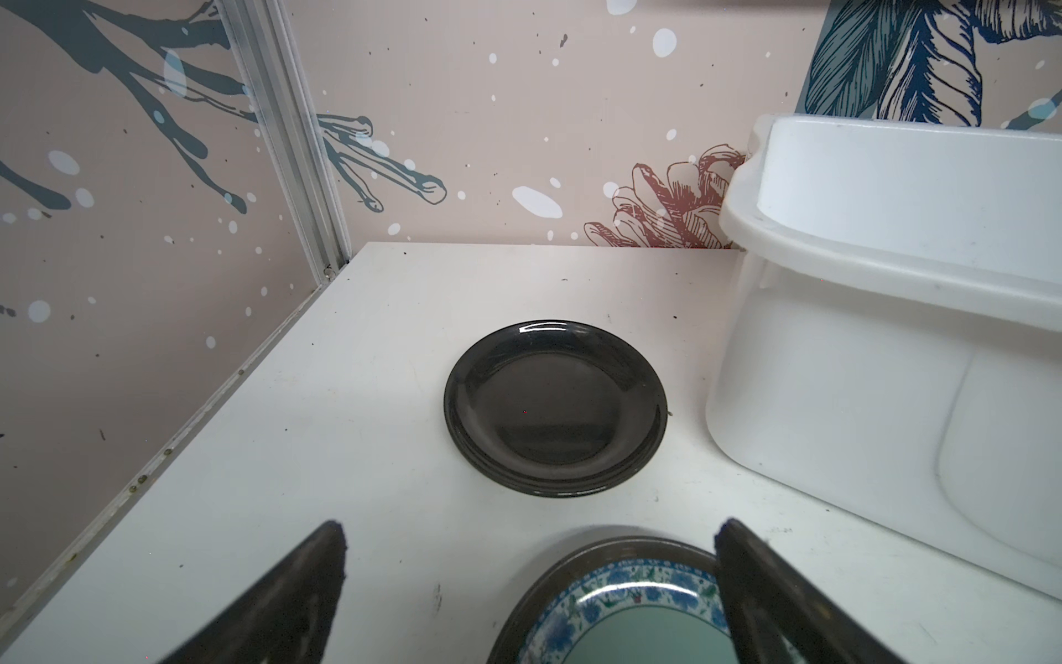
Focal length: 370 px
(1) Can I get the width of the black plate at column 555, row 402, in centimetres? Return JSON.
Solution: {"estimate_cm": 14.5}
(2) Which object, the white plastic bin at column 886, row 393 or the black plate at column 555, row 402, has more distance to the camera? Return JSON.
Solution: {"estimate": "black plate"}
